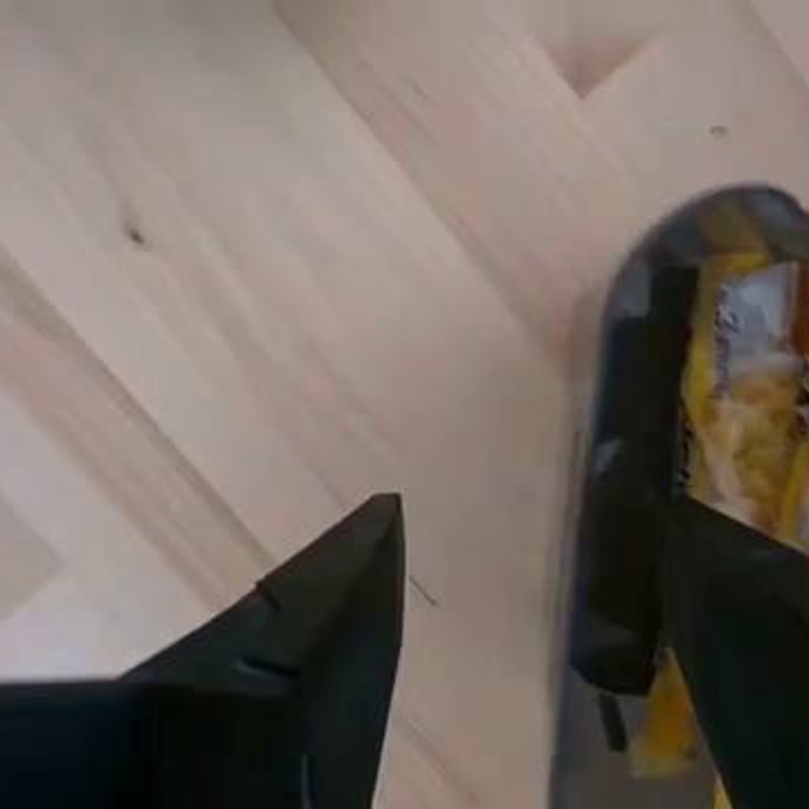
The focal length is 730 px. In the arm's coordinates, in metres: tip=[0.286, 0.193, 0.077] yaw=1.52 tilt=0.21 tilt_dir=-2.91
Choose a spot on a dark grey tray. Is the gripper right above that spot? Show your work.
Dark grey tray: at (605, 450)
Where the gripper would land: (535, 422)
Gap right in the image ~ 0.019 m
Gap up in the image ~ -0.006 m
Image right, in the arm's axes = (cos(yaw), sin(yaw)) = (cos(1.52), sin(1.52)) = (0.051, 0.999)
Image up, in the arm's axes = (-sin(yaw), cos(yaw)) = (-0.999, 0.051)
Move = gap right * image right + gap up * image up = 0.019 * (0.051, 0.999) + (-0.006) * (-0.999, 0.051) = (0.007, 0.019) m
New position = tip + move = (0.286, 0.193) + (0.007, 0.019) = (0.293, 0.212) m
Length of the move = sqrt(0.007**2 + 0.019**2) = 0.02025 m
Lined up (within 0.02 m)? 0.02025 >= 0.02, so no
